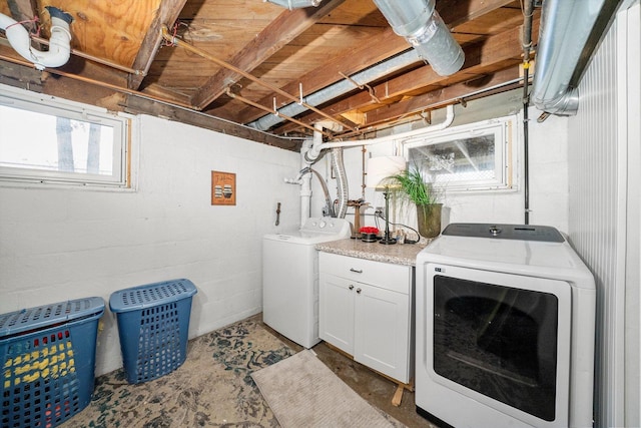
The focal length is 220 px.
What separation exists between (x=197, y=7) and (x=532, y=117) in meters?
2.23

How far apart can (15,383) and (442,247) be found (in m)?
2.44

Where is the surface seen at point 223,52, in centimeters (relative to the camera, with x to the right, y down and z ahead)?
(-65, -108, 150)

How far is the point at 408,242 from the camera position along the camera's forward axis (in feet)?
6.60

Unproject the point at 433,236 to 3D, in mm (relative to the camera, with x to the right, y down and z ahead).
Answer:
(916, 179, 1827)

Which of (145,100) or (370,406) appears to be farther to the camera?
(145,100)

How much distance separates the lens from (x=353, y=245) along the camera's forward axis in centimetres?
192

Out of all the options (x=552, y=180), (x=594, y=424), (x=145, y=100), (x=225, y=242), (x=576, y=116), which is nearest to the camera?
(x=594, y=424)

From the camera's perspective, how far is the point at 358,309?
65.2 inches

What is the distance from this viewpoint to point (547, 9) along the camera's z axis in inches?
29.6

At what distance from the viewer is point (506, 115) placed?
1.72 meters

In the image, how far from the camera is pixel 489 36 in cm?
136

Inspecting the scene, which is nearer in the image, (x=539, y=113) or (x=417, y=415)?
(x=417, y=415)

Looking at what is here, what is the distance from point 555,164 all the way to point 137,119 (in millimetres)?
3136

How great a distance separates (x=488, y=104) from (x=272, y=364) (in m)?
2.68

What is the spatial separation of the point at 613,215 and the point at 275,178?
2565 millimetres

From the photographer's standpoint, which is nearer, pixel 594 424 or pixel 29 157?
pixel 594 424

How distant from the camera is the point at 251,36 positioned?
53.4 inches

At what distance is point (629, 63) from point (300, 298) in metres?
2.07

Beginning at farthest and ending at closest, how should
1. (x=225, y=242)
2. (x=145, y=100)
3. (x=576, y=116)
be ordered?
(x=225, y=242)
(x=145, y=100)
(x=576, y=116)

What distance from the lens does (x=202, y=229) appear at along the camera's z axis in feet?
7.16

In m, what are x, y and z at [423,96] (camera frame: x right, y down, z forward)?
(0.89, -1.02, 1.96)

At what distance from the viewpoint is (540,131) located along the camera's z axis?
5.24 feet
